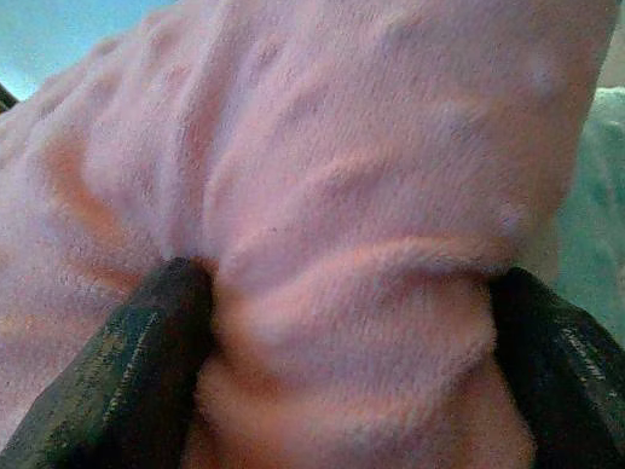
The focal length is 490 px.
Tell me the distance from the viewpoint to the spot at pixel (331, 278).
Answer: 3 inches
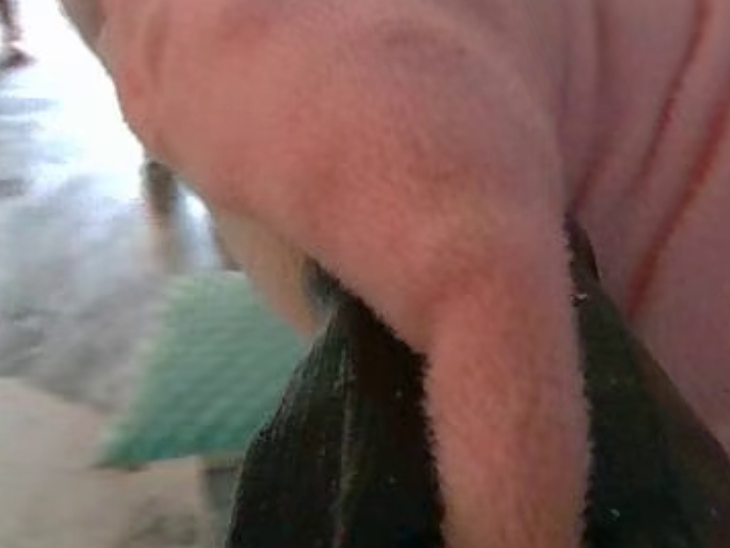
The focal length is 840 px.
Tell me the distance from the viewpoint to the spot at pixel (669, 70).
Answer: 4 inches
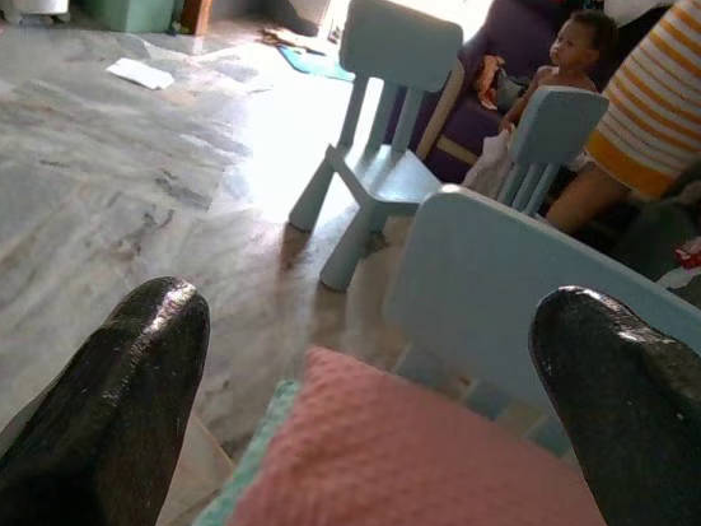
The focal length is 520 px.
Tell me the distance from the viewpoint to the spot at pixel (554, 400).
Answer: 4 inches
